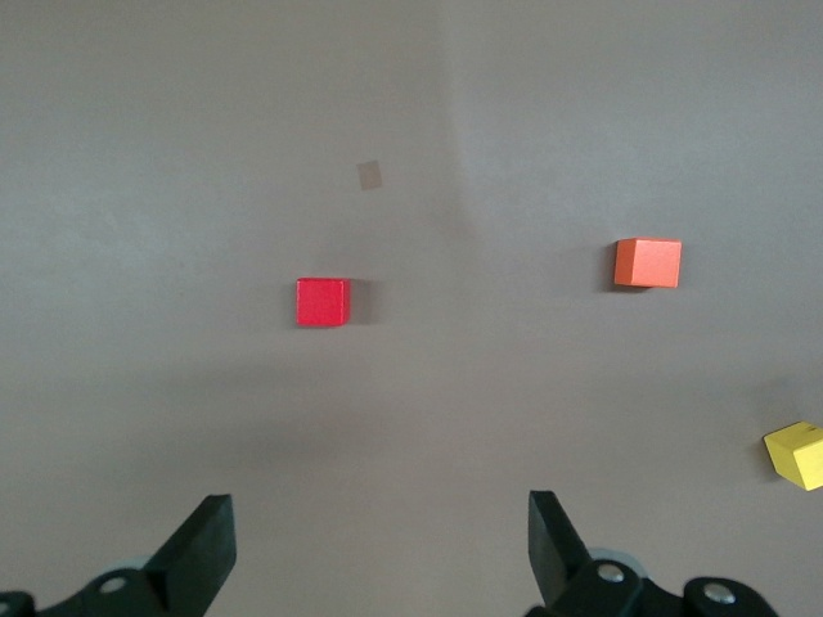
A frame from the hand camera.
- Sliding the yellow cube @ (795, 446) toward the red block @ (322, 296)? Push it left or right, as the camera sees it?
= left
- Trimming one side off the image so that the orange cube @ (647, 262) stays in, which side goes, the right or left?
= left
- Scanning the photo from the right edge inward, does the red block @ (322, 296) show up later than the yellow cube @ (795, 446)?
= yes
